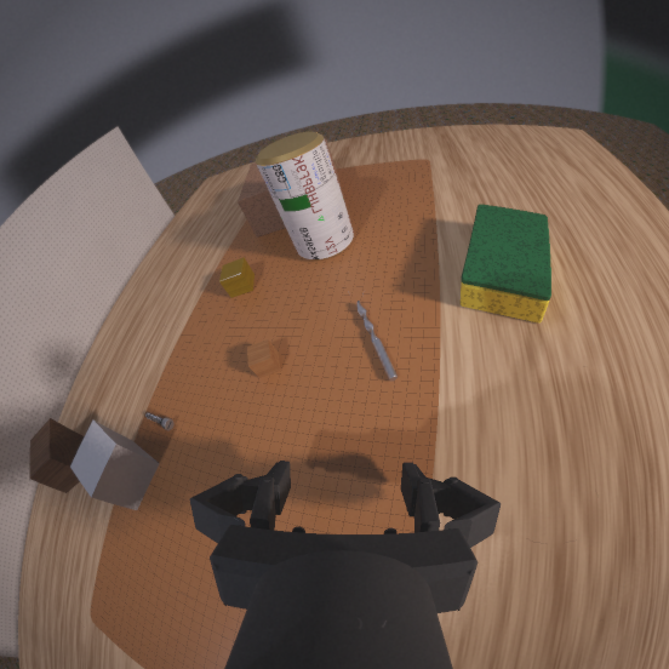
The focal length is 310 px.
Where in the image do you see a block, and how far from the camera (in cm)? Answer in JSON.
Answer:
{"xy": [55, 456], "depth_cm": 20.7}

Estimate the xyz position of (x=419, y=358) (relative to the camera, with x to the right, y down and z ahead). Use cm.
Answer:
(6.3, 1.8, 22.4)

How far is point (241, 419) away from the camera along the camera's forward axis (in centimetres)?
23.5

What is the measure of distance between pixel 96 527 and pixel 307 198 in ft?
1.247

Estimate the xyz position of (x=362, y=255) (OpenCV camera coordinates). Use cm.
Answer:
(2.9, -8.1, 30.8)

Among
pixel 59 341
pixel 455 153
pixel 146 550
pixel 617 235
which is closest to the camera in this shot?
pixel 146 550

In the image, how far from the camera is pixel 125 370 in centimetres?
31.5

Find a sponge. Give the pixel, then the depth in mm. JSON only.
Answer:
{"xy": [508, 263], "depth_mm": 210}

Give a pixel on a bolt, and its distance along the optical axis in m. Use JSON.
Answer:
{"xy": [159, 421], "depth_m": 0.246}

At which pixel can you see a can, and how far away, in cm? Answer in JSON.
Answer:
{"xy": [307, 194], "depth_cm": 25.4}

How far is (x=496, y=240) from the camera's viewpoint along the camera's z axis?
0.745 feet

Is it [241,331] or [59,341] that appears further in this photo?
[59,341]

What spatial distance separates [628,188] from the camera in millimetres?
267

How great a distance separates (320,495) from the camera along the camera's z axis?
185mm

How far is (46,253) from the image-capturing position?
1.322ft

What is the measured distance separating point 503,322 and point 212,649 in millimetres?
331

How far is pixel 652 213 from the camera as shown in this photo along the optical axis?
0.231 metres

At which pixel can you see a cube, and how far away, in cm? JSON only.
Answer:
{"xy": [113, 467], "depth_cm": 18.5}

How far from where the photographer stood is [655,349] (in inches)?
6.25

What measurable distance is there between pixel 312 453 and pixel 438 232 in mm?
246

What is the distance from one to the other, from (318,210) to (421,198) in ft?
0.497

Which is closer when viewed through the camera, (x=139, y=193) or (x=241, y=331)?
(x=241, y=331)
